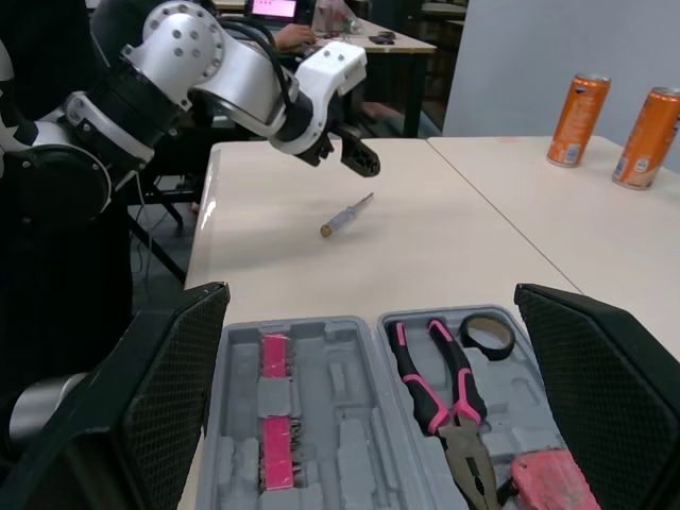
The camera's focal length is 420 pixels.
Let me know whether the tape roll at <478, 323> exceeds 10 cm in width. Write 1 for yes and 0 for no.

0

